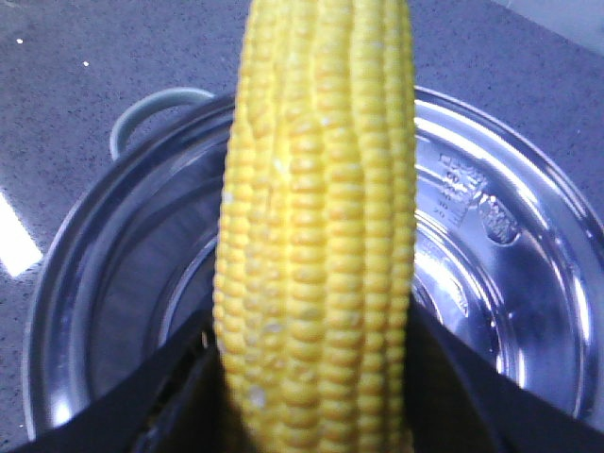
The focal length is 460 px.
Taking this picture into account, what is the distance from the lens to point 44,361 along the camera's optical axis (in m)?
0.18

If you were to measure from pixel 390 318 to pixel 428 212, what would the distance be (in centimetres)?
17.6

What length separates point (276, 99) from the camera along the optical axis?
0.10 m

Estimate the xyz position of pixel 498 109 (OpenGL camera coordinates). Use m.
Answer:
(0.179, 0.094, -0.418)

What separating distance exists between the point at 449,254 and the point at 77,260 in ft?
0.62

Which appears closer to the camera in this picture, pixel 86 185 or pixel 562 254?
pixel 562 254

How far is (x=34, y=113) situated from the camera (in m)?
0.43

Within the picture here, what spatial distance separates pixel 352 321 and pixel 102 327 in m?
0.15

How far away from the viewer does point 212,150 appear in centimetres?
24.7

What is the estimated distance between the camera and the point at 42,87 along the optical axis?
0.45 meters

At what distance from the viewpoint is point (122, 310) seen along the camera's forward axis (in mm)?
219

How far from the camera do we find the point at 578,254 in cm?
19.5

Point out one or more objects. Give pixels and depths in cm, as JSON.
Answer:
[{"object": "pot side handle", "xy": [151, 109], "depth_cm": 26.8}, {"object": "open pot", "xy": [85, 264], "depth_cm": 20.7}, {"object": "corn", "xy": [316, 236], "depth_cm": 9.6}]

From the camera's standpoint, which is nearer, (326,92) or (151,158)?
(326,92)

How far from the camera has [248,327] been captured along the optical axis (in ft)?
0.32

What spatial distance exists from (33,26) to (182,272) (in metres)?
0.40

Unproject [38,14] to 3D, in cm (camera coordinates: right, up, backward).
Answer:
(-28.7, 22.1, -51.6)

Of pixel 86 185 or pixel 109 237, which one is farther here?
pixel 86 185
